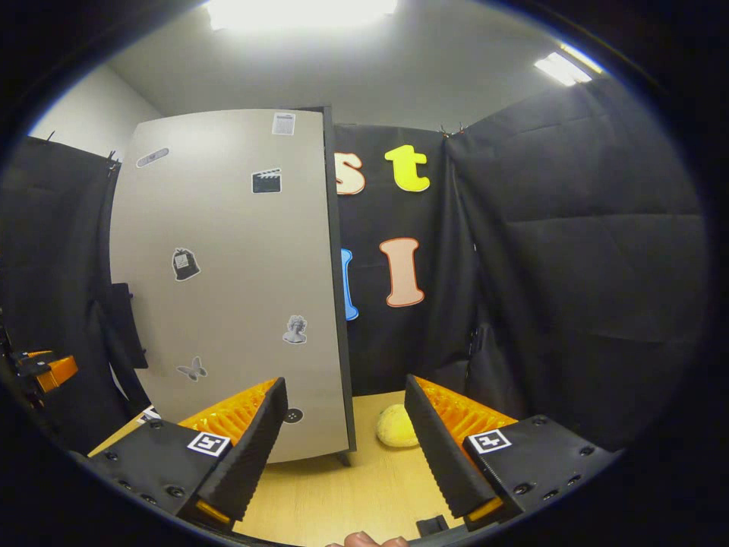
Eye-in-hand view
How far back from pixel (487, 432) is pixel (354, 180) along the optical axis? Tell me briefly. Something like 84.8cm.
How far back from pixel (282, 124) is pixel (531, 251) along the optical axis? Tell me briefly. Something like 32.2cm.
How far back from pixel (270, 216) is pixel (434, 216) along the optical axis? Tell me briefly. Something like 66.9cm.
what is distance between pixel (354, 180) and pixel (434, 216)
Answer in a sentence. It comes to 38.1cm.
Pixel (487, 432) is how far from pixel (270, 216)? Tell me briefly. About 36.4cm apart.
